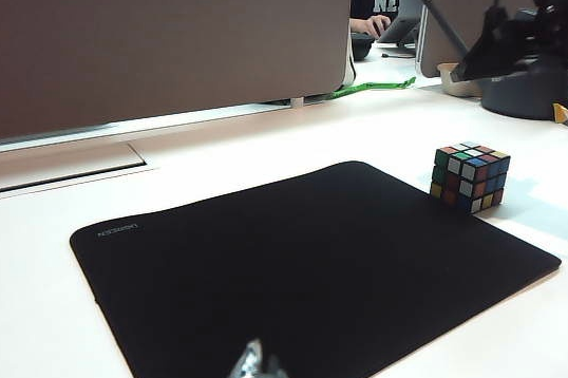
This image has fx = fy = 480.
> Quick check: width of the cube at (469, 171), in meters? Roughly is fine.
0.08 meters
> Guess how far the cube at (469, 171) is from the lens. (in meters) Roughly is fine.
0.51 meters
